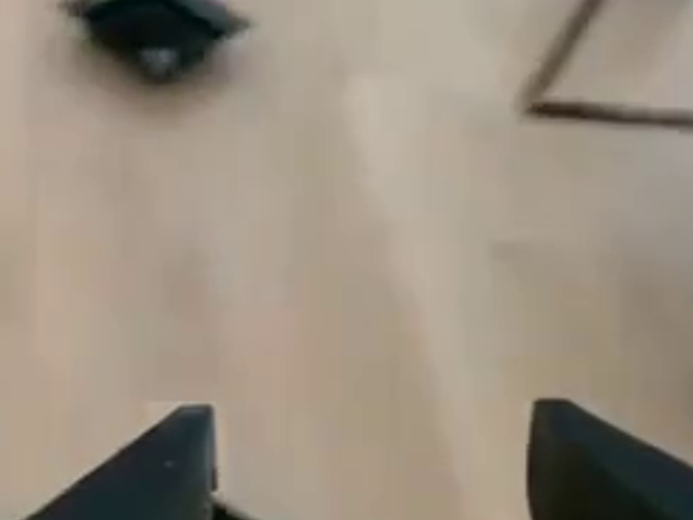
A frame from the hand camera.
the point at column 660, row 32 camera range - 54.3 cm
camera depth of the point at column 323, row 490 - 29.3 cm
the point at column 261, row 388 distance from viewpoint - 31.1 cm
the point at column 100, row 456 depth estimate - 27.8 cm
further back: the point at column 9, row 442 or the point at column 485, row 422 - The point at column 485, row 422
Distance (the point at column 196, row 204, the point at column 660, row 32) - 32.1 cm
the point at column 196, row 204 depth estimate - 35.7 cm
